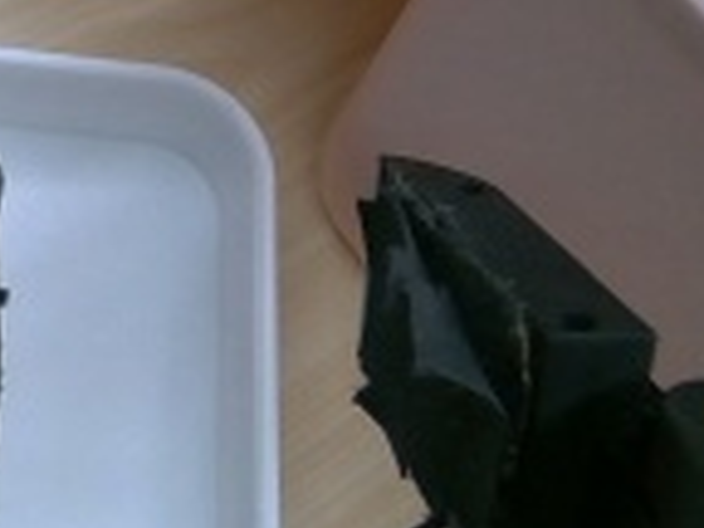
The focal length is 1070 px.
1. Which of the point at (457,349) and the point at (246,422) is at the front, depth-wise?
point at (457,349)
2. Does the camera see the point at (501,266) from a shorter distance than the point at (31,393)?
yes
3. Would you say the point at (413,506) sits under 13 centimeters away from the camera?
no
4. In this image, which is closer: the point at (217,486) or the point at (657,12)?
point at (657,12)
